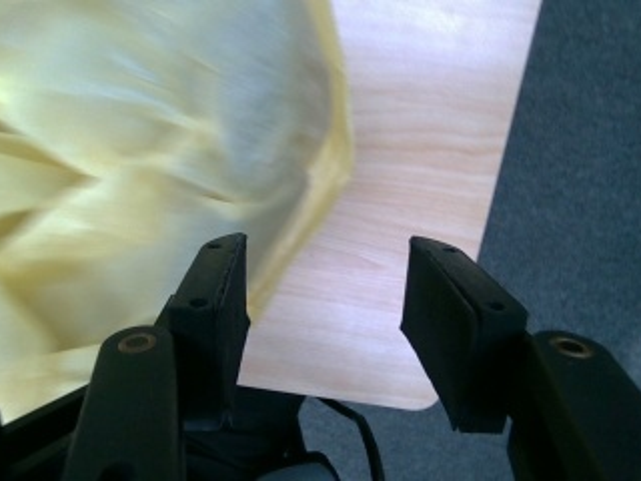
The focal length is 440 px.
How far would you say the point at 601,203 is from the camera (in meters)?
1.10

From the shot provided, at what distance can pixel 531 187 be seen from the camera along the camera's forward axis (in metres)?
1.08

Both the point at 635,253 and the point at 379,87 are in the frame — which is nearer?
the point at 379,87

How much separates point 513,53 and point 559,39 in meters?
0.82

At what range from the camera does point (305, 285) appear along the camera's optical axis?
15.04 inches

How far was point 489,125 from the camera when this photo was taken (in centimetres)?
37.0

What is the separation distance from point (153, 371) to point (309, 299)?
32.5 cm

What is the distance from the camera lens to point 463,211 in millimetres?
383

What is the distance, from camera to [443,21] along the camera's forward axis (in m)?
0.35

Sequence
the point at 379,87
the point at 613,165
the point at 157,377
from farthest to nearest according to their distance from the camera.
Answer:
the point at 613,165 > the point at 379,87 > the point at 157,377

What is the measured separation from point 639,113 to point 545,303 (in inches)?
19.55

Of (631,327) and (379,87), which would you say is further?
(631,327)

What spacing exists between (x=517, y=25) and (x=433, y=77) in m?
0.08

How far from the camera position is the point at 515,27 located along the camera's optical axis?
356mm

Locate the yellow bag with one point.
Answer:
(67,151)

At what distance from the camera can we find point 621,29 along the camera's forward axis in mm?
1026

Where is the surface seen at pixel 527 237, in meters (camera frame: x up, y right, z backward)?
(0.007, 0.506, -1.103)

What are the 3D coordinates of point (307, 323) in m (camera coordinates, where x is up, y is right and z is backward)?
(-0.074, -0.012, -0.388)
